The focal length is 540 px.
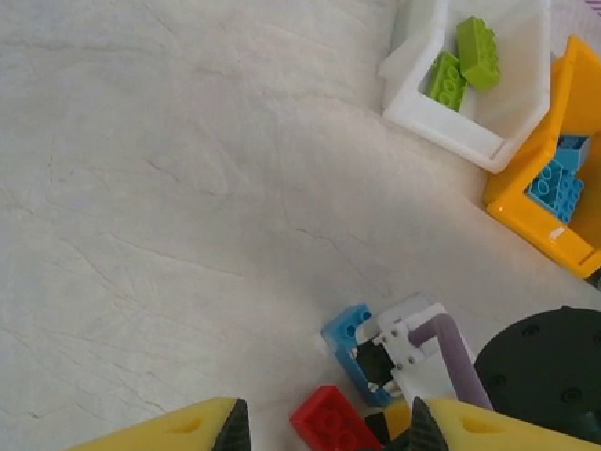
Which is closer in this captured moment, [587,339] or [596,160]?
[587,339]

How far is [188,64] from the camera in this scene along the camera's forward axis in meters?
0.379

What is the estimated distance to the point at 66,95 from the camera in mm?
336

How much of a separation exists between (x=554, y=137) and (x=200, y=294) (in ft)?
0.973

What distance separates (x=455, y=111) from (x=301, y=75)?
5.60 inches

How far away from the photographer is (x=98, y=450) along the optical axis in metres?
0.072

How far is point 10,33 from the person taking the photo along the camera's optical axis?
1.084 feet

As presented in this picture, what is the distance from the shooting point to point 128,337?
1.039 feet

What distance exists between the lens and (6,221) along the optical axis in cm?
30.4

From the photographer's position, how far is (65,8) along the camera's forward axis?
35.0 cm

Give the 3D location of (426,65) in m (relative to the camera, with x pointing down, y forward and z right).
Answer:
(-0.117, 0.392, 0.093)

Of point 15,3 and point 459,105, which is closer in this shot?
point 15,3

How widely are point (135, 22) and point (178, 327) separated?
0.675 ft

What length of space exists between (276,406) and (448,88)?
0.305 meters

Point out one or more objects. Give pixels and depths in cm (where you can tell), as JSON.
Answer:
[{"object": "red lego", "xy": [332, 422], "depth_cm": 33.8}, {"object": "blue lego", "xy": [346, 331]}]

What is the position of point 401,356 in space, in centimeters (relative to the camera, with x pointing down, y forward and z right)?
(6.2, 25.5, 4.8)

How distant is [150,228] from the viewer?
339 mm

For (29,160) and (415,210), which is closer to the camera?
(29,160)
